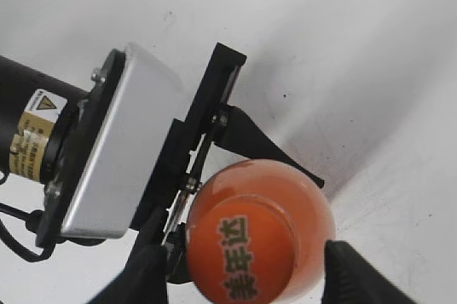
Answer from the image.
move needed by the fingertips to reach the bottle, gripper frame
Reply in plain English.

To land the fingertips on the bottle, translate the gripper 4 millimeters right, 20 millimeters up and 5 millimeters back.

